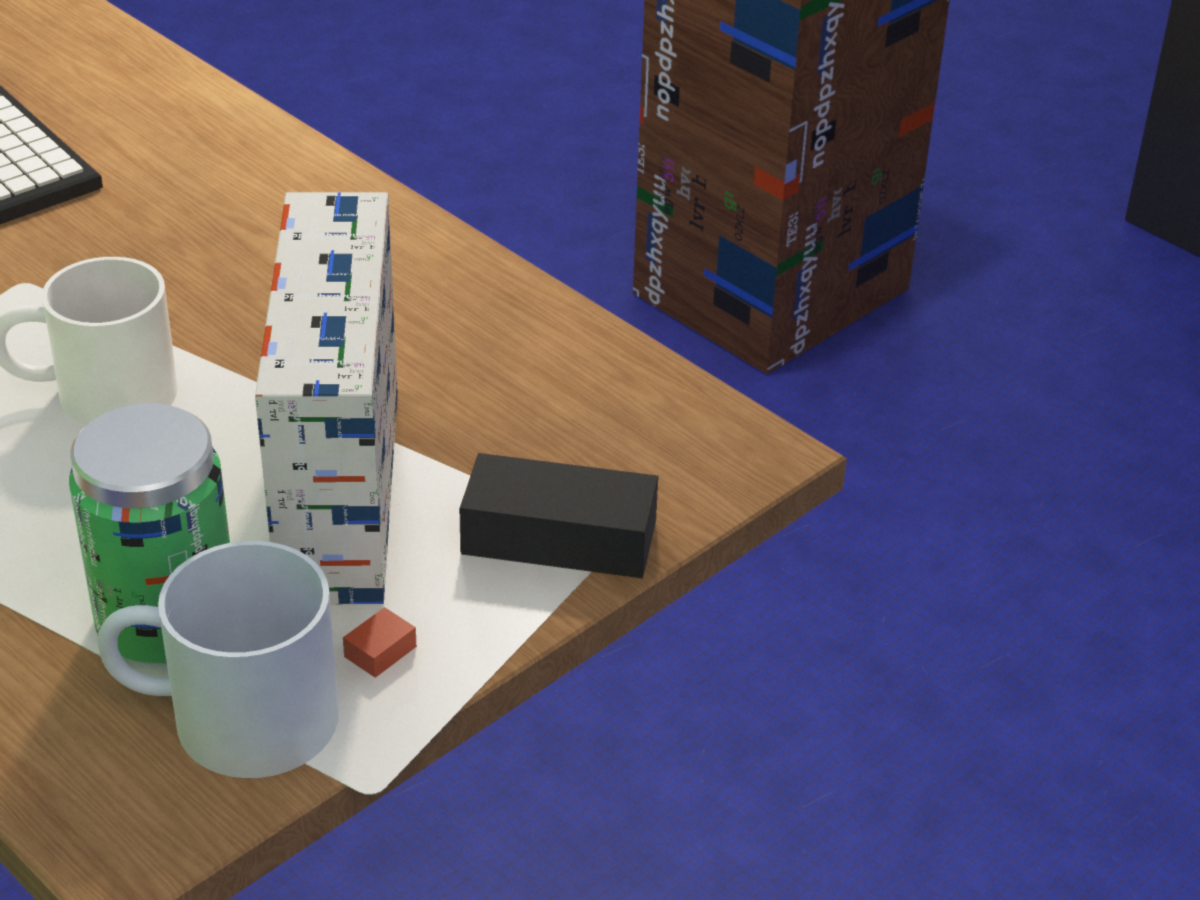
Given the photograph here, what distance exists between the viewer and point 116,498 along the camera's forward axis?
108.0cm

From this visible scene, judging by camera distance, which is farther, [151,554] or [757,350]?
[757,350]

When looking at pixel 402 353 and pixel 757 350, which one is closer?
pixel 402 353

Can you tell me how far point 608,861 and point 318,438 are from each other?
1.17 m

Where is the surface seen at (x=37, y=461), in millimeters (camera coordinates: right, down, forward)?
(-348, 7, 1291)

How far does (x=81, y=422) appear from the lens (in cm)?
132.1

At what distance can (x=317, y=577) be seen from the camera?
3.576ft

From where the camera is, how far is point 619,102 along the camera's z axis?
11.235 ft

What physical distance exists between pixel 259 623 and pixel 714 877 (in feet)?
3.75

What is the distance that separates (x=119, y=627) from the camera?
1.08 m

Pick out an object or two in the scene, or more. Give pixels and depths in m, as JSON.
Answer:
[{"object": "block", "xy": [558, 515], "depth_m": 1.208}, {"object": "box", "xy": [331, 389], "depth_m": 1.106}]

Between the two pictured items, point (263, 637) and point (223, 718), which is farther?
point (263, 637)

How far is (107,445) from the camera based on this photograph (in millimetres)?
1102

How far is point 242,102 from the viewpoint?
5.370 feet

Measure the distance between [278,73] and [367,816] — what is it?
1.63m

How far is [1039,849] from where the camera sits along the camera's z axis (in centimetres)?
222.3

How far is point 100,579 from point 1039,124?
2552 millimetres

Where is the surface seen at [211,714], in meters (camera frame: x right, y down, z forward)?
(-0.199, 0.135, 1.069)
